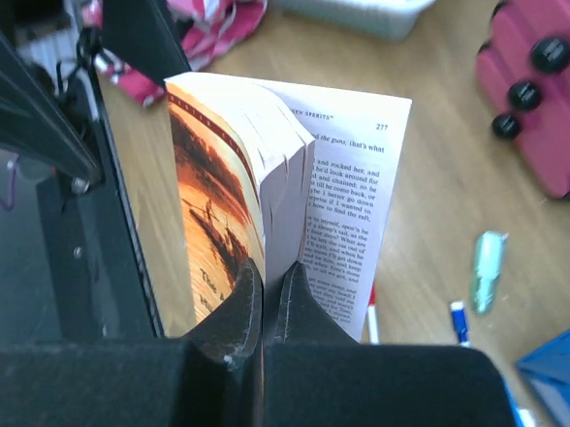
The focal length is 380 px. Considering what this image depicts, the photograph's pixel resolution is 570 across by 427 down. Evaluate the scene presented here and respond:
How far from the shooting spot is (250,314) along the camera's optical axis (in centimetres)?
9.4

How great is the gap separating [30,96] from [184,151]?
0.063 meters

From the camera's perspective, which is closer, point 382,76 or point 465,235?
point 465,235

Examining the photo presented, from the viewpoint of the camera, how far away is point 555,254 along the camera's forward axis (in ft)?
1.277

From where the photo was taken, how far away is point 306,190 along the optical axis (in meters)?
0.136

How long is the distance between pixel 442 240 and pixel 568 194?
0.127 metres

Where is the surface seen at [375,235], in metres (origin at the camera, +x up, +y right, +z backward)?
(-0.009, 0.036, -0.151)

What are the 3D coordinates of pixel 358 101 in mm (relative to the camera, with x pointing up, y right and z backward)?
(40, 26, -134)

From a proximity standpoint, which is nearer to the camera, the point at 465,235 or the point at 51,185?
the point at 465,235

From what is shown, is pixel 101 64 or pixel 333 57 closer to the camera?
pixel 333 57

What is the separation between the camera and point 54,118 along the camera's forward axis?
160 millimetres

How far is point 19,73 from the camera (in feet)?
0.495

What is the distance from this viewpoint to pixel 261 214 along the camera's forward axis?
0.385ft

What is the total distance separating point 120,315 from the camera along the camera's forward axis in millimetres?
488

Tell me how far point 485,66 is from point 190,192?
38.8cm

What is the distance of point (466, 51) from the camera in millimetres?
473

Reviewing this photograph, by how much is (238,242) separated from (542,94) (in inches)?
13.00

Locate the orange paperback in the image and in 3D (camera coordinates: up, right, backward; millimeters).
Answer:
[223, 200], at (5, -25, -154)
